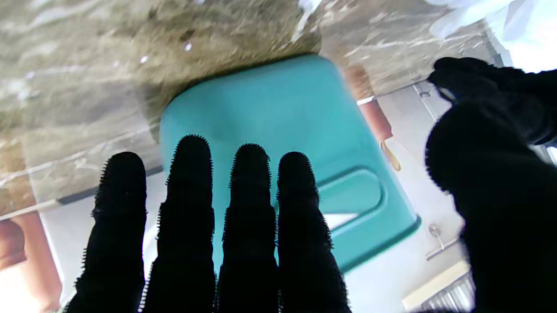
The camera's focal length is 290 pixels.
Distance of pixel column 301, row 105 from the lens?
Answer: 8.0 inches.
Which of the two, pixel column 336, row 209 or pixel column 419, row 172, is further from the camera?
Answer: Pixel column 419, row 172.
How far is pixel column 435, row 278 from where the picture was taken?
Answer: 26.8 inches.
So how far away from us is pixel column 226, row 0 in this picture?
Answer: 4.9 inches.
